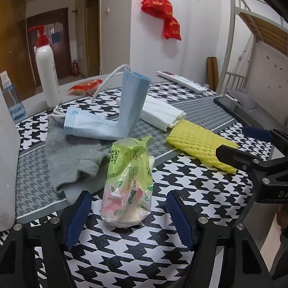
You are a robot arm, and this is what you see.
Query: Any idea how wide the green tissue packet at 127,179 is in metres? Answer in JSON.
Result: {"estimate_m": 0.040}
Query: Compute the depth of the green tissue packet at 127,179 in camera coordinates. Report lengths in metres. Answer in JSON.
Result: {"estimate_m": 0.112}
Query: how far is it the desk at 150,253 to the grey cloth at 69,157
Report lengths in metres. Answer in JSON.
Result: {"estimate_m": 0.145}
